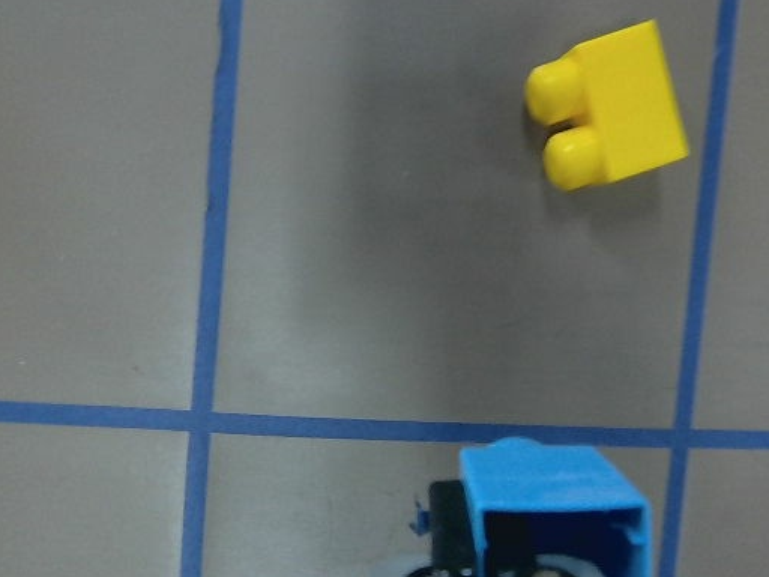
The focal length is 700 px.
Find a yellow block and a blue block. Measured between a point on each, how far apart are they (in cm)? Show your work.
Yellow block: at (613, 126), depth ~ 31.0 cm
Blue block: at (553, 525), depth ~ 13.5 cm
Gap in the image plane ~ 12.8 cm
Depth gap = 31.0 - 13.5 = 17.5 cm
Total distance = sqrt(gap in the image plane**2 + depth gap**2) = sqrt(12.8**2 + 17.5**2) = 21.7 cm
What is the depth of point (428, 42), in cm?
32.9
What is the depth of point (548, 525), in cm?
13.4
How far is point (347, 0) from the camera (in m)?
0.324
